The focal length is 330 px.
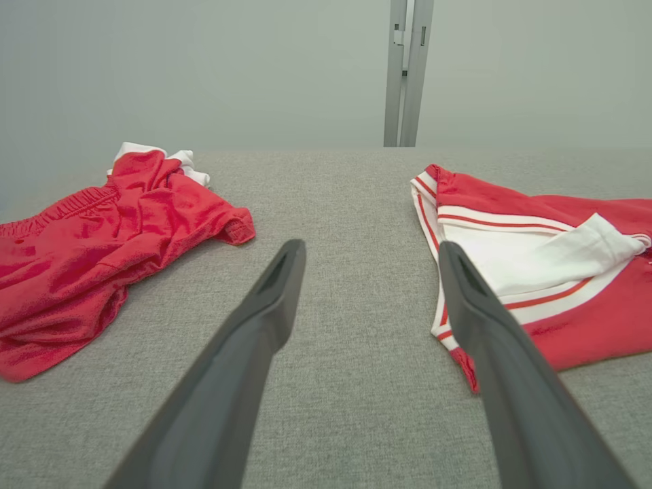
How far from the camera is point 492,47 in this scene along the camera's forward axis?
2.125ft

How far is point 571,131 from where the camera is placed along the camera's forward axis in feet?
2.479

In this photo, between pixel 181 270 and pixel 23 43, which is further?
pixel 23 43

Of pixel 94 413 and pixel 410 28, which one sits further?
pixel 410 28

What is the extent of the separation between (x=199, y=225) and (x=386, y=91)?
588mm

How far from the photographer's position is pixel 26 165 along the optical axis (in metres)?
0.819

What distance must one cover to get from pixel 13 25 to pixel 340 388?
35.84 inches

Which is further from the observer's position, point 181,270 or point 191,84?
point 191,84

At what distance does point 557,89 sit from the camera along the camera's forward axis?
696mm

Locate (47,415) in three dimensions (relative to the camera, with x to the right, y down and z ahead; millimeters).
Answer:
(-153, 94, 193)

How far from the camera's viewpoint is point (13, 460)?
0.177 metres

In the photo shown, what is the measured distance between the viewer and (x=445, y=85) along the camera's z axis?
69.6cm

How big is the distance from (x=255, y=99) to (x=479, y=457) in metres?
0.744

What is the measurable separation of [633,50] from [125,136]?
1164mm

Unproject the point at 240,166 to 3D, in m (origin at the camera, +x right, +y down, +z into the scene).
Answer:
(-0.104, -0.097, 0.420)

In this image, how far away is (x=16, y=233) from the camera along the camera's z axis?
0.292m

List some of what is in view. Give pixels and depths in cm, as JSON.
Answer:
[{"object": "neckline", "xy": [471, 229], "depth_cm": 27.0}]

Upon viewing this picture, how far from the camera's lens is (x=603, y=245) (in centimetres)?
21.5
